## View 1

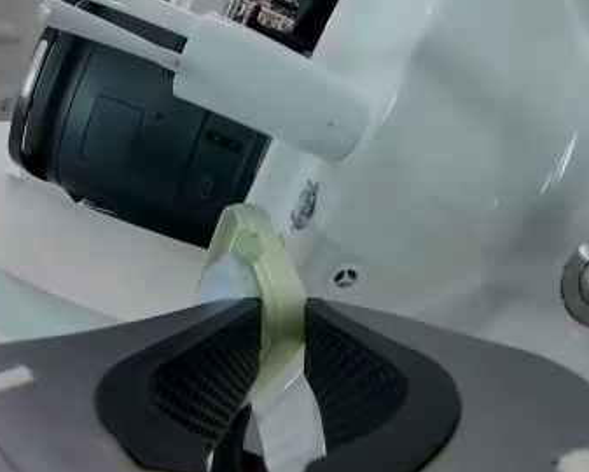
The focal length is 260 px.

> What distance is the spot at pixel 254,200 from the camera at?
Approximately 0.252 metres.
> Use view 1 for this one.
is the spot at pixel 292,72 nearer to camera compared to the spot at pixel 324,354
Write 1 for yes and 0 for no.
0
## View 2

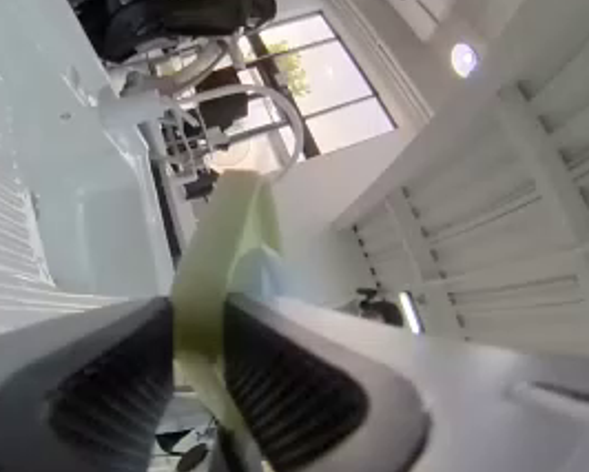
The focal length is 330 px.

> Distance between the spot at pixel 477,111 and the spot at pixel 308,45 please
Approximately 4.786 metres.
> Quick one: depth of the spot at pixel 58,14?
Approximately 0.303 metres.
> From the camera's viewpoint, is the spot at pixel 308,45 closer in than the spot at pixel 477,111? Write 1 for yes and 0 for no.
0
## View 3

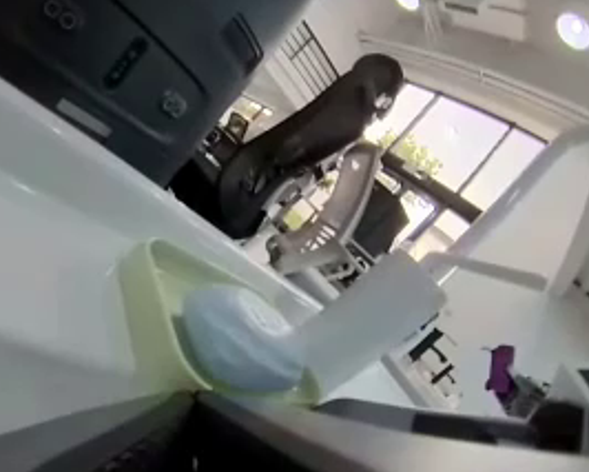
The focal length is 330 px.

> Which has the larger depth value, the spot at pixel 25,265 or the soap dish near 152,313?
The soap dish near 152,313.
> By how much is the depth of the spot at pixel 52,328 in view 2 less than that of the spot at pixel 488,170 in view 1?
0.070 metres.
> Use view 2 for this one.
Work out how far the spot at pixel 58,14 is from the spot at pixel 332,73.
Approximately 6.455 metres.
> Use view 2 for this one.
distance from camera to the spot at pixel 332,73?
Approximately 6.041 metres.
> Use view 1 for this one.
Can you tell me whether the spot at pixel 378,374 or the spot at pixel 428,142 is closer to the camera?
The spot at pixel 378,374.
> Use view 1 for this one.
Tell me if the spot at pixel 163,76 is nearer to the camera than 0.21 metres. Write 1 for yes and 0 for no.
0
